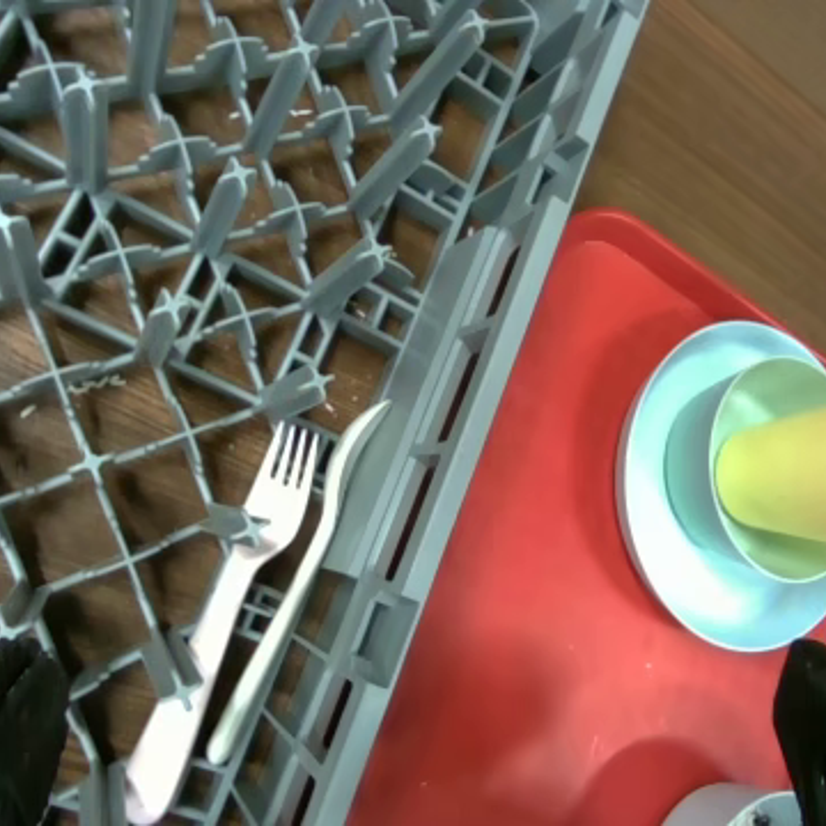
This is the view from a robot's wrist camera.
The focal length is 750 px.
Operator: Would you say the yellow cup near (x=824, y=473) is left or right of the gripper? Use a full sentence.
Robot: To bring the tool in line with the yellow cup near (x=824, y=473), nudge it right.
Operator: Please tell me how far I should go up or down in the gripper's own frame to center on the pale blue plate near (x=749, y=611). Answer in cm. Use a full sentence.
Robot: The gripper's vertical error to the pale blue plate near (x=749, y=611), expressed in its own frame, is 21.6 centimeters down.
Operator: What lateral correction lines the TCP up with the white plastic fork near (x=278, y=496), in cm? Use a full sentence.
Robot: Measured sideways from the fingers, the position of the white plastic fork near (x=278, y=496) is 5.8 centimeters to the left.
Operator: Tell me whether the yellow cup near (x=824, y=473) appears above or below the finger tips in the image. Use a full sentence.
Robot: The yellow cup near (x=824, y=473) appears above the finger tips in the image.
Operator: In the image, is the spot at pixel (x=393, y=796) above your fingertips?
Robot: No.
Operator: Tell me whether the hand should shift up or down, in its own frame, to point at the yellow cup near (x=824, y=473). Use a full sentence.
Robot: For pointing at the yellow cup near (x=824, y=473), the required vertical shift in the tool frame is down.
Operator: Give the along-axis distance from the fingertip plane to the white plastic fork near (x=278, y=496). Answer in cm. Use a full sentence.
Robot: In the pointing direction, the distance still to close between the jaws and the white plastic fork near (x=278, y=496) is 18.6 centimeters.
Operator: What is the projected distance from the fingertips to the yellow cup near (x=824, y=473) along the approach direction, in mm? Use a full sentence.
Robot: Along where the gripper points, the separation between its tips and the yellow cup near (x=824, y=473) is 230 millimeters.
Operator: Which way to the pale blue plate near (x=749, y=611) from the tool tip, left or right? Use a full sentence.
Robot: In this image, the pale blue plate near (x=749, y=611) sits on the gripper's right.
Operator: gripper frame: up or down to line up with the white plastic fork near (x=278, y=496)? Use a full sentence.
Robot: In the gripper's frame, pointing straight at the white plastic fork near (x=278, y=496) requires the gripper to move down.
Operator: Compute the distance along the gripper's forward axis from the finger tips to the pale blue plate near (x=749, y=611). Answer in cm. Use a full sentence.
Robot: Along the gripper's pointing direction, the pale blue plate near (x=749, y=611) lies ahead of the fingertips by 26.2 centimeters.
